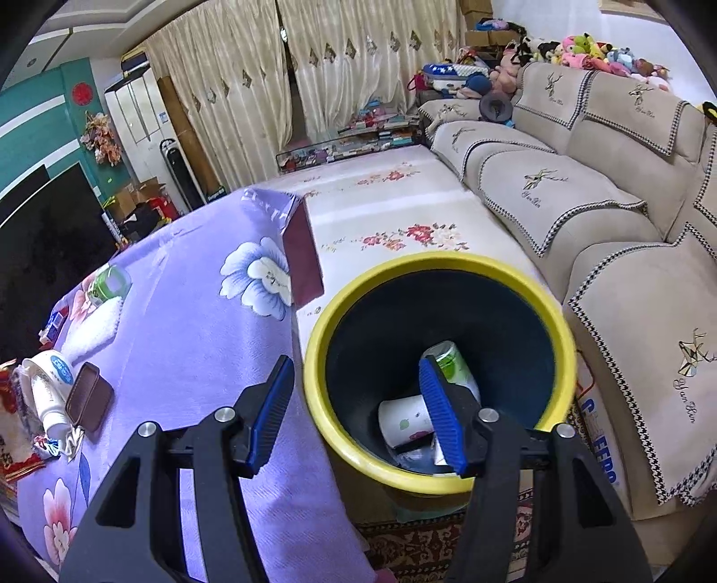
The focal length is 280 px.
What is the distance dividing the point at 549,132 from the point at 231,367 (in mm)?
1770

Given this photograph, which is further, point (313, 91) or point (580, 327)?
point (313, 91)

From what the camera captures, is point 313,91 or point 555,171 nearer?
point 555,171

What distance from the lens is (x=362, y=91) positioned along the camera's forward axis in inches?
82.50

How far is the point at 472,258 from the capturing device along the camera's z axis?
269 millimetres

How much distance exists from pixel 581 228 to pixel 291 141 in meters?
2.624

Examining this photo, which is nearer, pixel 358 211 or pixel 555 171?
pixel 555 171

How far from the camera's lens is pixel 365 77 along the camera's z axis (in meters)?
1.976

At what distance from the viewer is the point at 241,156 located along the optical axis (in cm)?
237.7

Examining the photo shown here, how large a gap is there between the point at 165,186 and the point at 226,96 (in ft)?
3.402

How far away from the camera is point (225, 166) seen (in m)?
2.418

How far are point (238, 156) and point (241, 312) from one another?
2.799 m

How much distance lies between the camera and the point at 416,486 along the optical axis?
0.461 ft

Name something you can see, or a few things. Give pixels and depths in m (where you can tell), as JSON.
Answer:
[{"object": "brown case", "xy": [88, 396]}, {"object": "green-and-white can", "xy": [453, 363], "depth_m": 0.323}, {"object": "white tube", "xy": [46, 381]}, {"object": "white paper cup", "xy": [403, 422], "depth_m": 0.326}, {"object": "bin", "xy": [313, 358], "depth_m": 0.226}]

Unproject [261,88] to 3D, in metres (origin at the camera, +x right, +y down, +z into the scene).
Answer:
(-0.885, -1.919, 1.943)

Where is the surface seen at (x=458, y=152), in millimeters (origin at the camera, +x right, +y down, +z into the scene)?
(553, -765, 1281)

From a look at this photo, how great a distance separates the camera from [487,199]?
103.6 centimetres

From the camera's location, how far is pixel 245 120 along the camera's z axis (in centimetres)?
213.8
